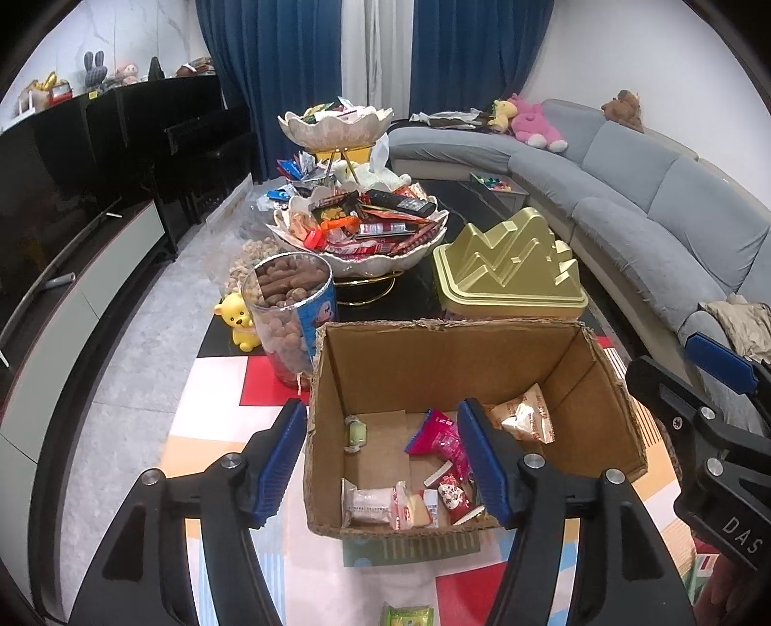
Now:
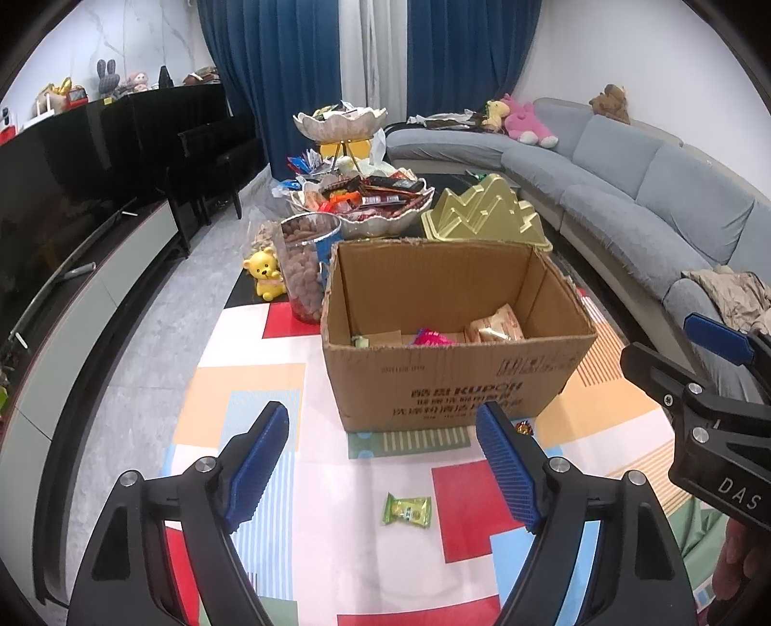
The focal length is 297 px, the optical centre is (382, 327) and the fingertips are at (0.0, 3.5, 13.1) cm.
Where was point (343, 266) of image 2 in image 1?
[334, 350]
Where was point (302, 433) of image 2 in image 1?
[290, 535]
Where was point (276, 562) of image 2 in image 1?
out of view
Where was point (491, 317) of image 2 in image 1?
[518, 405]
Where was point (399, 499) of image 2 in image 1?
[399, 611]
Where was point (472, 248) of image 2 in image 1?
[507, 331]
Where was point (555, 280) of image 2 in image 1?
[604, 376]
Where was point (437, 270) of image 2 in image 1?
[456, 350]
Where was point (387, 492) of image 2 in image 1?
[386, 603]
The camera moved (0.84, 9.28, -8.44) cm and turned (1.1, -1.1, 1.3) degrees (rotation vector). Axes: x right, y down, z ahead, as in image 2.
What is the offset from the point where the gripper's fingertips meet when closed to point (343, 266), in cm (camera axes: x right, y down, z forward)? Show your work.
In image 1: (334, 350)
Lens distortion: small
Without the rotation = (334, 350) rotated by (-1.1, 1.1, -1.3) degrees = (340, 357)
Parallax in y = 357 - 266 = 91 px
Pixels from centre = 357 - 327 = 30 px
Depth = (focal length · move down - pixels from centre · move ahead) / parallax = (297 · 9.28 - 30 · (-8.44)) / 91 = (2756.16 - (-253.2)) / 91 = 3009.36 / 91 = 33.1 cm
Right of the camera = (x - centre x) · depth / focal length = (343 - 382) · 33.1 / 297 = -4.3 cm
Down from the camera = (y - centre y) · depth / focal length = (266 - 327) · 33.1 / 297 = -6.8 cm
Offset = (right, down, depth) - fingertips = (-4.3, -6.8, 33.1) - (0.0, 3.5, 13.1) = (-4.3, -10.3, 20.0) cm
Between the fingers? no
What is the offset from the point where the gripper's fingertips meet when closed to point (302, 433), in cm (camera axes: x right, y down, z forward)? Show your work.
In image 1: (290, 535)
Lens distortion: too large to triangulate
Estimated depth ≈ 31.5 cm
Right of the camera ≈ -9.1 cm
Down from the camera ≈ 12.1 cm
Offset = (right, down, depth) - fingertips = (-9.1, 12.1, 31.5) - (0.0, 3.5, 13.1) = (-9.1, 8.6, 18.4) cm
Between the fingers? no
